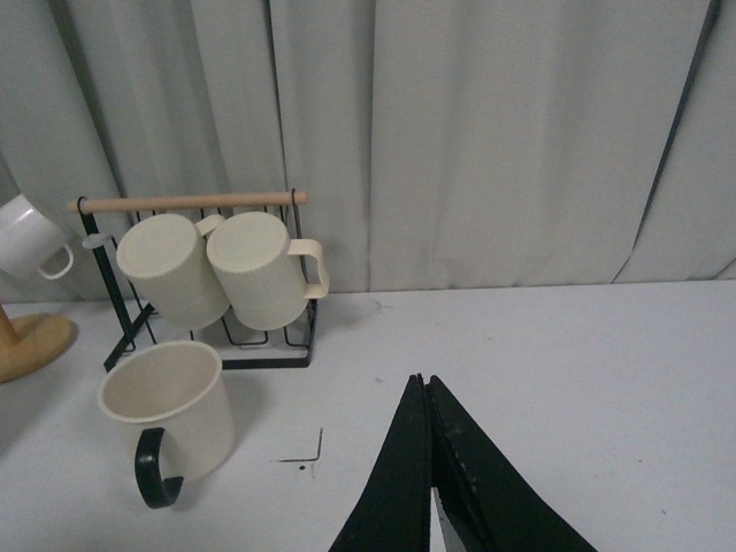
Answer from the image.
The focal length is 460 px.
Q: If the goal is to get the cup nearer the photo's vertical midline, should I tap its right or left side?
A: left
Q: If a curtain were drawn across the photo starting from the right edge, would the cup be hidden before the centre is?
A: no
